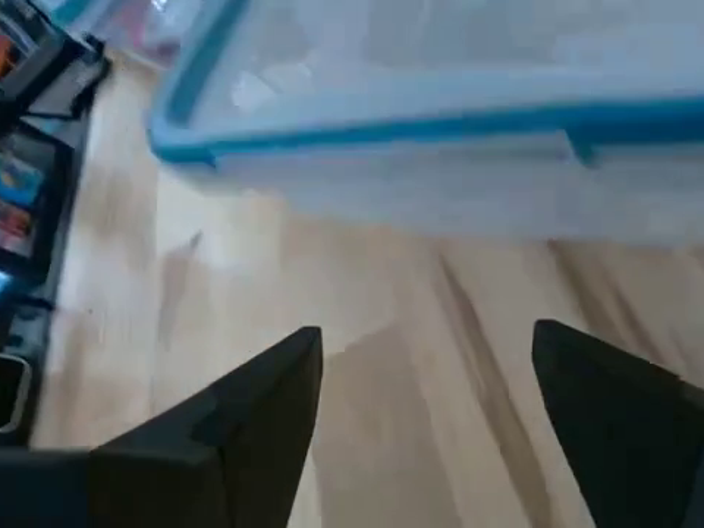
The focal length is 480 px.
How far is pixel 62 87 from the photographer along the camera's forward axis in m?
0.543

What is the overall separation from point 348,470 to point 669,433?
0.105 m

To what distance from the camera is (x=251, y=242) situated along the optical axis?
22.6 cm

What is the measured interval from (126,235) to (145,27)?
0.136m

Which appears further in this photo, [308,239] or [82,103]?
[82,103]

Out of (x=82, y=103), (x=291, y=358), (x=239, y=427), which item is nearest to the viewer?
(x=239, y=427)

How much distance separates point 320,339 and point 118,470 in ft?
0.201

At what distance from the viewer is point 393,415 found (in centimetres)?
14.6

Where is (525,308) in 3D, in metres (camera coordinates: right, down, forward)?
(0.050, 0.013, 0.134)

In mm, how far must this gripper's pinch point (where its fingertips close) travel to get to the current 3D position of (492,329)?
37

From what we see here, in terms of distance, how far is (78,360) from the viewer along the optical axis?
0.905ft

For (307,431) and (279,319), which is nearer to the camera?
(307,431)

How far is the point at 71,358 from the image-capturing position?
0.923 feet

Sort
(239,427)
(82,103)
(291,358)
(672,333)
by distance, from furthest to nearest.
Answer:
(82,103)
(672,333)
(291,358)
(239,427)

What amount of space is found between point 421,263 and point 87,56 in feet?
1.704

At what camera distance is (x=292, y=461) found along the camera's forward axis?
8.4 centimetres

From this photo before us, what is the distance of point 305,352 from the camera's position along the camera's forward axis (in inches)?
3.47

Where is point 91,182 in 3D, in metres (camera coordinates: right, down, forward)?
(-0.198, -0.062, 0.380)

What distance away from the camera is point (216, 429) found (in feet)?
0.202

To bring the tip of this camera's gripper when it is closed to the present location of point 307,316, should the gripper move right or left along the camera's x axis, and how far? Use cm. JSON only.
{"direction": "left", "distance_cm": 3.6}

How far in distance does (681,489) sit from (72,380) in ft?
0.948

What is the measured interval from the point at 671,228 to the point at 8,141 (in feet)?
2.385

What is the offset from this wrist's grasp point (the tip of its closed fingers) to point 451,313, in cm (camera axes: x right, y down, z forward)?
(1.2, -0.3, 4.0)

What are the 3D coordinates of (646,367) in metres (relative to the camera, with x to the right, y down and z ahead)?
(0.050, 0.017, 0.076)

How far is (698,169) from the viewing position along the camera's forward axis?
120 mm

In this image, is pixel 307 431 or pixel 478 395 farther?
pixel 478 395

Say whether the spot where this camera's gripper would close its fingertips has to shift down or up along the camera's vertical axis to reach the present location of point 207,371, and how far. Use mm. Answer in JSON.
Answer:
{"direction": "down", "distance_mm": 27}
